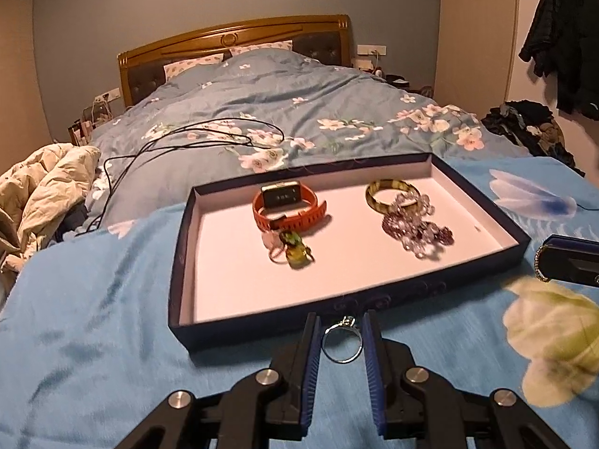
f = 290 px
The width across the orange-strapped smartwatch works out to 7.6cm.
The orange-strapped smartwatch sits 30.0cm from the camera.
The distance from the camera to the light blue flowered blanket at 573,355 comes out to 16.4cm.
